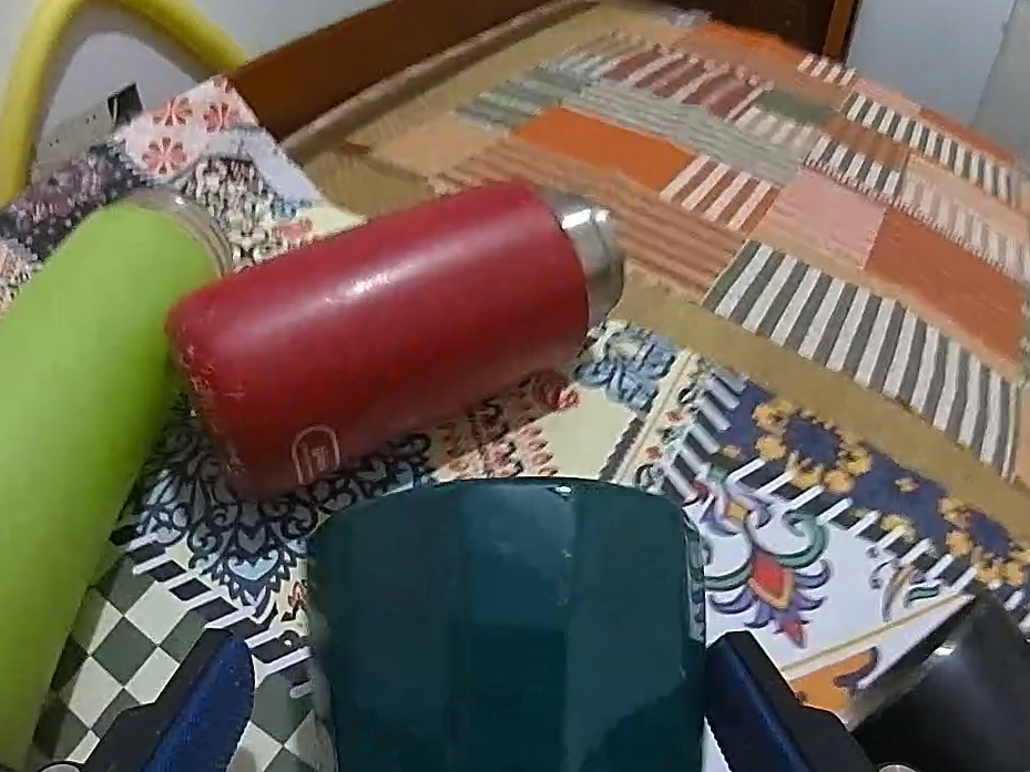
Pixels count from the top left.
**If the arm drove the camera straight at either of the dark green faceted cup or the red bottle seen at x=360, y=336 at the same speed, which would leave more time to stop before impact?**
the red bottle

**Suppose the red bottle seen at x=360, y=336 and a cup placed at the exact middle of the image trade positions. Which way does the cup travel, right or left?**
left

